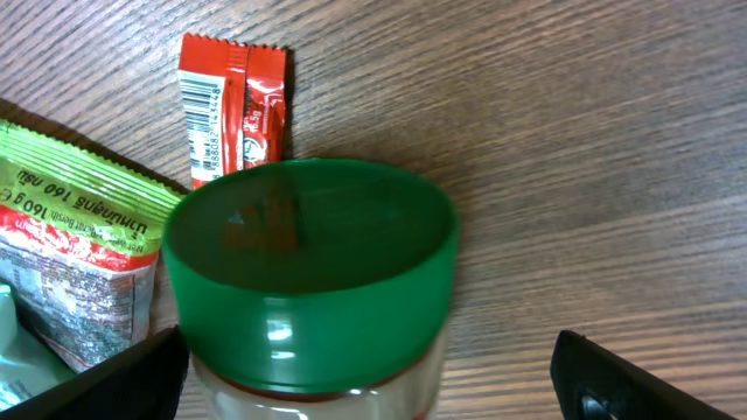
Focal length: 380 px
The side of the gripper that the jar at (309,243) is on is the left.
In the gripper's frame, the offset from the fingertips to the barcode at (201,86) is 5.1cm to the left, 5.8cm up and 4.6cm forward.
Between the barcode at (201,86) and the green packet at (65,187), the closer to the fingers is the barcode.
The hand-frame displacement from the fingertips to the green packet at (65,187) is 10.9cm to the left, 2.2cm up and 5.3cm forward.
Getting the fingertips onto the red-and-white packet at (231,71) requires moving 4.1cm to the left, 6.2cm up and 4.5cm forward.
